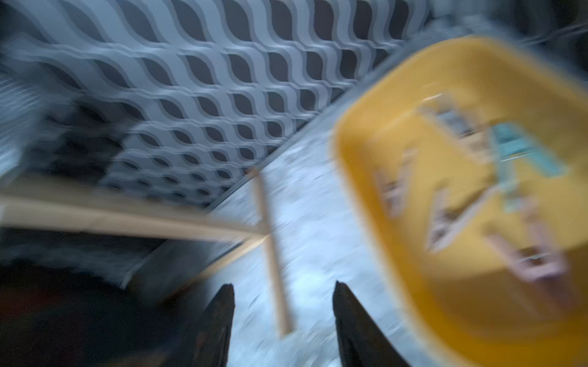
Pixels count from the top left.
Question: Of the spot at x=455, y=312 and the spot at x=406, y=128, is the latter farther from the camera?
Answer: Yes

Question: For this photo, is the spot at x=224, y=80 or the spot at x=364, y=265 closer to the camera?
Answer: The spot at x=364, y=265

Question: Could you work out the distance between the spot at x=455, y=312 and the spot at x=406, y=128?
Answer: 7 inches

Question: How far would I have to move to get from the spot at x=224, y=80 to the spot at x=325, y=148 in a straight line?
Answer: 7 inches

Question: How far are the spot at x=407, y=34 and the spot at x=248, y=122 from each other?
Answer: 11 inches

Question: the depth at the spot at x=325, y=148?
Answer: 13 inches

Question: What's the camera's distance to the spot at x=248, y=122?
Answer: 15 inches

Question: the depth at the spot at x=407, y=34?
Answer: 12 inches

